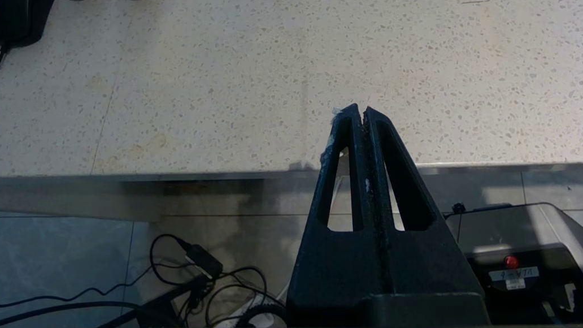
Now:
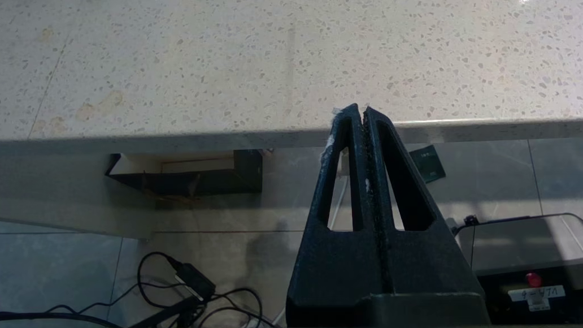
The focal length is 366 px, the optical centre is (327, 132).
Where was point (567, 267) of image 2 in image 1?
[542, 250]
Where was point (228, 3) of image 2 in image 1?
[250, 55]
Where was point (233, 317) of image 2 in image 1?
[240, 293]
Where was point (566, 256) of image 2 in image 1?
[542, 241]
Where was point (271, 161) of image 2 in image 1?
hidden
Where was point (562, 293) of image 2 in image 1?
[536, 274]
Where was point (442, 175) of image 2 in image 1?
hidden
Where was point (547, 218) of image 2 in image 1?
[527, 206]
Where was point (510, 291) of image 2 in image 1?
[490, 272]
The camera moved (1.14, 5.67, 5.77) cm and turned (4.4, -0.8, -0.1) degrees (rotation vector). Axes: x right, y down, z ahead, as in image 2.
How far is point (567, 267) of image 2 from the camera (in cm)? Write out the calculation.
Match in image 1: (542, 250)
Lens distortion: small
With the camera's turn undone = (542, 250) rotated by (-4.4, 0.8, 0.1) degrees = (555, 283)
Shift in y = 283 - 267 = 16 px
Pixels from centre = 283 - 132 = 151 px
Depth = (focal length × move down - pixels from centre × move ahead) / shift = (366 × 5.67 - 151 × 5.77) / 16 = (2075.22 - 871.27) / 16 = 1203.95 / 16 = 75.2 cm
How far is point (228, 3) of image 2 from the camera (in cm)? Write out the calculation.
Match in image 1: (250, 55)
Lens distortion: small
With the camera's turn undone = (250, 55) rotated by (-4.4, 0.8, 0.1) degrees = (256, 84)
Shift in y = 84 - 3 = 81 px
Pixels from centre = 84 - 132 = -48 px
Depth = (focal length × move down - pixels from centre × move ahead) / shift = (366 × 5.67 - (-48) × 5.77) / 81 = (2075.22 - (-276.96)) / 81 = 2352.18 / 81 = 29.0 cm
